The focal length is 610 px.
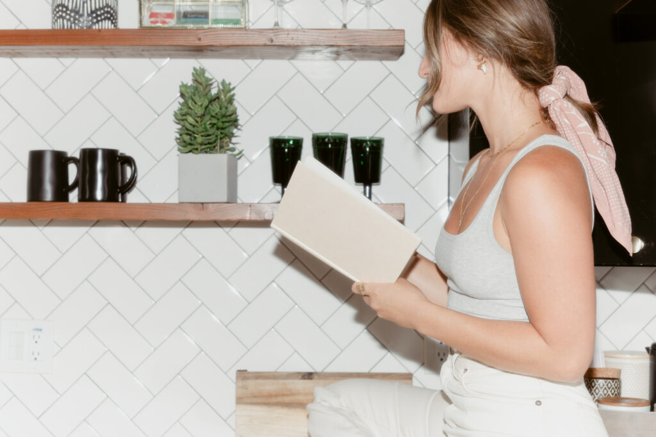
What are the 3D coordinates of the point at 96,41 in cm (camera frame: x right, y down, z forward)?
(-52, -40, 139)

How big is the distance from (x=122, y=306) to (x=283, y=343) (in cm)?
42

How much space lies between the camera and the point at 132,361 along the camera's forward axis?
156cm

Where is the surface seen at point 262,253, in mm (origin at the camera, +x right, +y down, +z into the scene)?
(-168, 88, 1567)

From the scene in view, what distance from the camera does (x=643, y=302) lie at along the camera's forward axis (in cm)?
155

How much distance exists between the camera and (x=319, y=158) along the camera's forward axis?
1399 millimetres

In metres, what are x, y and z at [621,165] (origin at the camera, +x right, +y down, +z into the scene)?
(0.59, -0.11, 1.24)

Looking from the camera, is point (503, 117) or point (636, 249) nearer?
point (503, 117)

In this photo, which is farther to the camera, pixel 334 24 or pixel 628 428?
pixel 334 24

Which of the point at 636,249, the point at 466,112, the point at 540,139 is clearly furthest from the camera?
the point at 466,112

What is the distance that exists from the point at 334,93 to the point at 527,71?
27.2 inches

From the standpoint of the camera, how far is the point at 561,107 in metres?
0.95

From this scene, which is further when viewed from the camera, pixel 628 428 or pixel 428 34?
pixel 628 428

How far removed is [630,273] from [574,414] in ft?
2.65

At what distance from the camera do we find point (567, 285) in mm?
786

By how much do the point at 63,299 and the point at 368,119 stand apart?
91cm

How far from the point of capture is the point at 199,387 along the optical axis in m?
1.56

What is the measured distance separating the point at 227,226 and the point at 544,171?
94 centimetres

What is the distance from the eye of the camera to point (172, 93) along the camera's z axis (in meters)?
1.58

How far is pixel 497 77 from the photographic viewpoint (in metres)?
0.97

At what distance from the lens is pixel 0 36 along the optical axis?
1.42 metres

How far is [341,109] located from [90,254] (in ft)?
2.44

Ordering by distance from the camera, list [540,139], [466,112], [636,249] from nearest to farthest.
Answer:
[540,139] < [636,249] < [466,112]
